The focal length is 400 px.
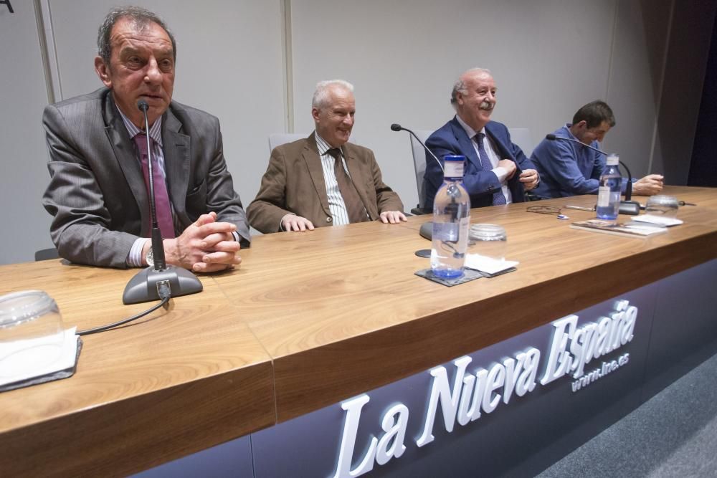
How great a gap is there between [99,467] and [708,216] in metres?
2.10

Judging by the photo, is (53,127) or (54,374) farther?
(53,127)

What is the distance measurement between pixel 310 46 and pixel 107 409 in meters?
2.64

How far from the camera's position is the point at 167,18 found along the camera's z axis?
2.22 meters

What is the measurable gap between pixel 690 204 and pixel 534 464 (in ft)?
5.18

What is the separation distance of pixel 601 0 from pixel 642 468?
15.2ft

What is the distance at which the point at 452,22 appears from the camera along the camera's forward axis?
3.20 metres

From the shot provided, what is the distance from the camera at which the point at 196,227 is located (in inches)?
33.9

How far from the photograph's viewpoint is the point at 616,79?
454 cm

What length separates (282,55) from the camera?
8.45 ft

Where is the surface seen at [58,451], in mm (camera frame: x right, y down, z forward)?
(-311, 220, 414)

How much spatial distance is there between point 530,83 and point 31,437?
14.1 feet

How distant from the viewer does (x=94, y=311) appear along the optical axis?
2.21 feet

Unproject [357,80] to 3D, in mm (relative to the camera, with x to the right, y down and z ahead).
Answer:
(-8, -1136, 2863)

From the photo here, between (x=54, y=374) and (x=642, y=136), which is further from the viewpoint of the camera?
(x=642, y=136)

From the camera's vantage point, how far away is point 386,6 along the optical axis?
2.87 metres

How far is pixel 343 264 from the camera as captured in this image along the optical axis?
96cm

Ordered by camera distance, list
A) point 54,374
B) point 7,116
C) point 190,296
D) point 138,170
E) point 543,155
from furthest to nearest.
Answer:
point 543,155
point 7,116
point 138,170
point 190,296
point 54,374

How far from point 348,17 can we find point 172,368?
280 centimetres

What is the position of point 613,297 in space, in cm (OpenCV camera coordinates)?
(66, 15, 104)

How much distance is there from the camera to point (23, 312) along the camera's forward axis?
0.51 m

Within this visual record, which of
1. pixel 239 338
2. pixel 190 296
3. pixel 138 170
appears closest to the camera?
pixel 239 338

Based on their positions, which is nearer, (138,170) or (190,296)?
(190,296)
